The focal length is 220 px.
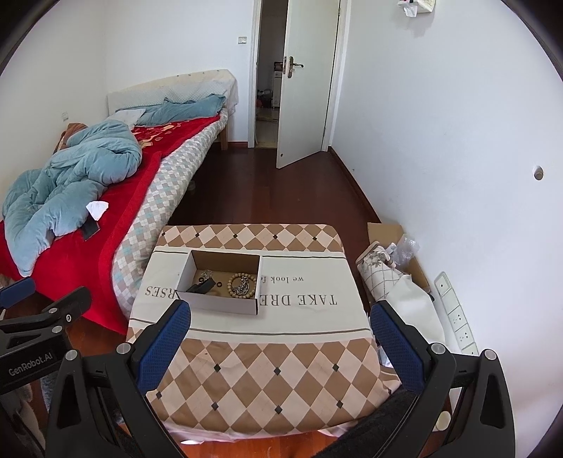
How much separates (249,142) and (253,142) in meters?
0.053

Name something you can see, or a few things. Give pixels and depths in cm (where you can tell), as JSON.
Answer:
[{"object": "checked cloth", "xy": [274, 366], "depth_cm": 38.6}, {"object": "open cardboard box", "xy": [218, 305], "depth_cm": 44.6}, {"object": "wooden bead bracelet", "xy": [241, 283]}, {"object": "power strip", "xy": [457, 317], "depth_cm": 63.3}]

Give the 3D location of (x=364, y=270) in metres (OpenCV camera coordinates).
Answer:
(0.390, 0.144, 0.948)

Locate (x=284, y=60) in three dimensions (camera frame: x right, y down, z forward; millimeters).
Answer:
(36, -1411, 1280)

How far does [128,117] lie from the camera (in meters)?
1.594

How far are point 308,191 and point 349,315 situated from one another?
1.379 m

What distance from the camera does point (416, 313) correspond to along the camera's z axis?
732 mm

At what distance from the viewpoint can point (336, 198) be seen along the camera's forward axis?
5.532ft

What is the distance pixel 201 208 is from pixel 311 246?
1.097 m

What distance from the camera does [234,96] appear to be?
1871 millimetres

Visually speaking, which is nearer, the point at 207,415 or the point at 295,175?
the point at 207,415

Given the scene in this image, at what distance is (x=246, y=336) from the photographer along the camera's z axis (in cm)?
43.0

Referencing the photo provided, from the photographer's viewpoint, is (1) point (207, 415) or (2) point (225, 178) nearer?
(1) point (207, 415)

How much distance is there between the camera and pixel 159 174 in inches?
33.72

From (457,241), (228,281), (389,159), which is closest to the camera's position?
(228,281)

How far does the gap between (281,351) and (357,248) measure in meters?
1.030

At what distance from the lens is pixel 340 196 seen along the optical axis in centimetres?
171.9

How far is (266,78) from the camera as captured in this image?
3929 mm
